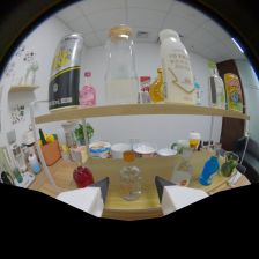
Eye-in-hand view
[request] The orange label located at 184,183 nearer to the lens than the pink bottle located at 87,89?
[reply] yes
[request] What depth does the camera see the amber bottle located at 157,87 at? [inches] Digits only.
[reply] 8.4
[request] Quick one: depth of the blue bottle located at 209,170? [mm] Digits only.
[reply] 147
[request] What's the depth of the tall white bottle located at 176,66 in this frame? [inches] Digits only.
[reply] 4.2
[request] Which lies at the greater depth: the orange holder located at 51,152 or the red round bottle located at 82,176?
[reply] orange holder
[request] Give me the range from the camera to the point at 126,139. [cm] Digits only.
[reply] 206.2
